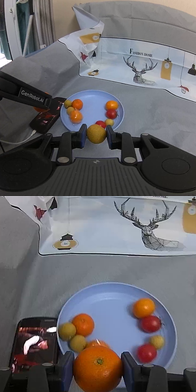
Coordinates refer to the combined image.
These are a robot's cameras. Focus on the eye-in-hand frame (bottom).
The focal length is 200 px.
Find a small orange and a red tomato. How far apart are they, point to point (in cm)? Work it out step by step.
Small orange: pixel (83, 324), depth ≈ 31.3 cm
Red tomato: pixel (150, 323), depth ≈ 33.2 cm
Gap in the image plane ≈ 11.3 cm
Depth gap = 33.2 - 31.3 = 1.9 cm
Total distance = √(gap in the image plane² + depth gap²) = √(11.3² + 1.9²) = 11.5 cm
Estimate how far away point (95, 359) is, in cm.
12.7
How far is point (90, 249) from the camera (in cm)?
48.7
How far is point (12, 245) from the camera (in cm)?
31.2
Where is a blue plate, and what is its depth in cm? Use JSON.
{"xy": [104, 309], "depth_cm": 36.2}
